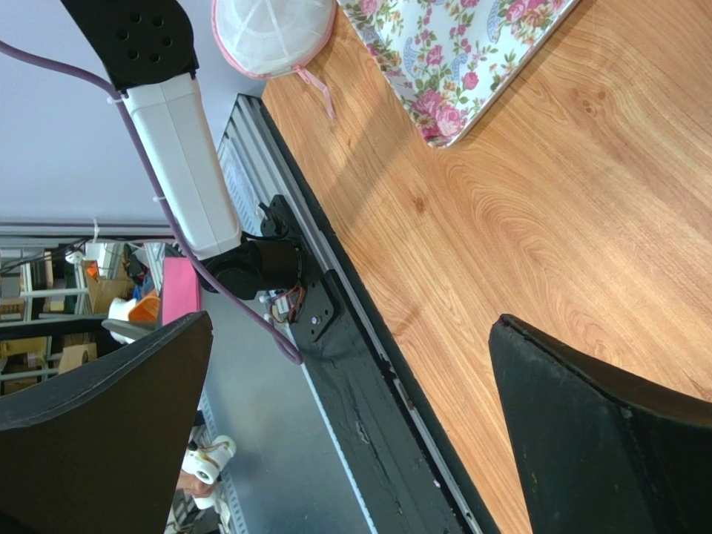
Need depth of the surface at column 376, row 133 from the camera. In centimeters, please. 49.5
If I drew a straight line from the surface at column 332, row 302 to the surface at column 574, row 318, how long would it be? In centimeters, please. 28.0
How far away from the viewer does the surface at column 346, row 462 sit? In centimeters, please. 54.7
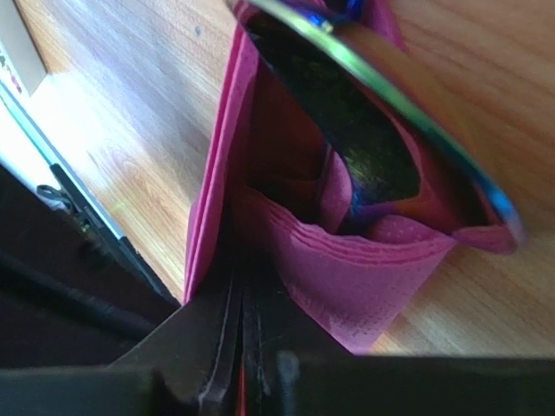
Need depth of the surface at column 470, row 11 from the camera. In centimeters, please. 6.2
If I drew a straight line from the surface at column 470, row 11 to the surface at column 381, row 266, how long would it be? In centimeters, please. 4.8
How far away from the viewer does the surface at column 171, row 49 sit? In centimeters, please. 14.0
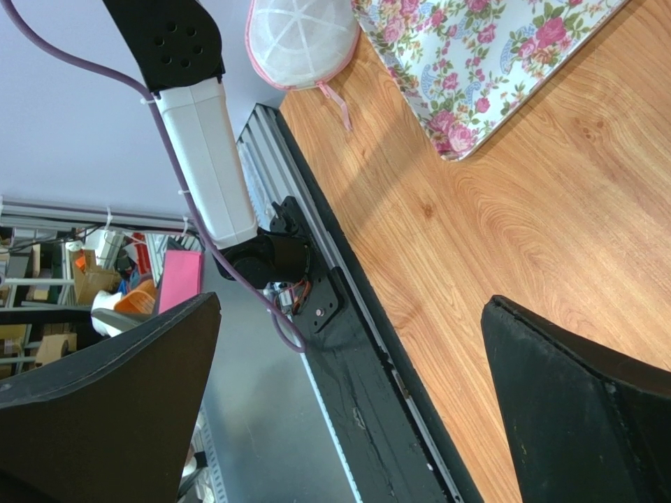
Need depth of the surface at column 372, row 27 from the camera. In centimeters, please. 54.4
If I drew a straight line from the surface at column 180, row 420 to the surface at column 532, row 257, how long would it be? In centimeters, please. 33.2
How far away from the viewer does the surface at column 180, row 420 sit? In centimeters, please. 11.9
